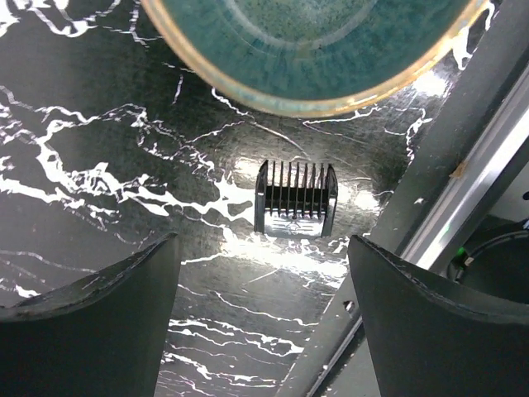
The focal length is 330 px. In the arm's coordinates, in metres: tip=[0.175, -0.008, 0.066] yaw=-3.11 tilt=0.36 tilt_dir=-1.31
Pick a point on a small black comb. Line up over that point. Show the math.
Small black comb: pixel (296, 200)
Where the gripper would land: (273, 186)
Offset right in the picture ≈ 0.015 m
Offset up in the picture ≈ -0.008 m
Picture right, in the arm's axes = (cos(yaw), sin(yaw)) = (cos(-3.11), sin(-3.11)) = (-1.000, -0.032)
Picture up, in the arm's axes = (-sin(yaw), cos(yaw)) = (0.032, -1.000)
Move = offset right * picture right + offset up * picture up = 0.015 * (-1.000, -0.032) + (-0.008) * (0.032, -1.000) = (-0.015, 0.008) m
Target = tip + move = (0.175, -0.008) + (-0.015, 0.008) = (0.160, 0.000) m
Length of the move = sqrt((-0.015)^2 + 0.008^2) = 0.017 m
Already lined up (within 0.02 m)? 0.017 < 0.02, so yes
